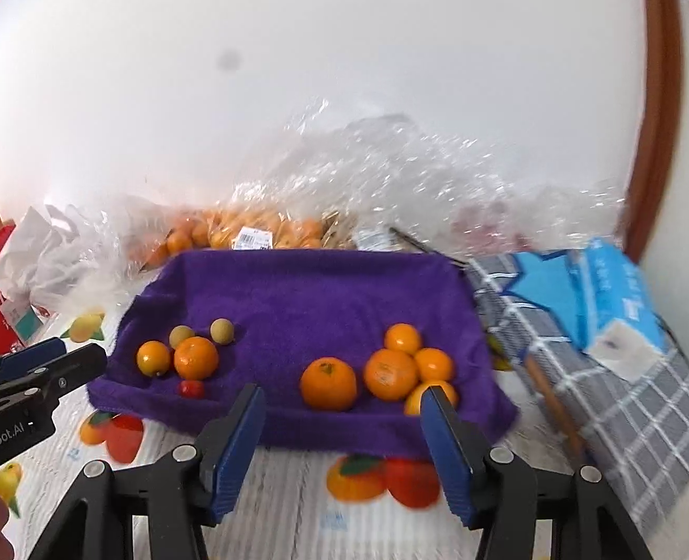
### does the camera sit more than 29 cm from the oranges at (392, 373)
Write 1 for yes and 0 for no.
0

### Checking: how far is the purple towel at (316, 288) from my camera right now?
Depth: 36.1 cm.

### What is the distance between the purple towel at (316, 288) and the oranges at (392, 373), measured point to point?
It's about 15.6 cm.

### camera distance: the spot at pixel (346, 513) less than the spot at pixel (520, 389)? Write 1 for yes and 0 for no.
1

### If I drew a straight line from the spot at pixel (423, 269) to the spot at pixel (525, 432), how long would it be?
It's about 20.4 cm.

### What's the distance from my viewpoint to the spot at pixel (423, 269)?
Somewhere near 35.3 cm.

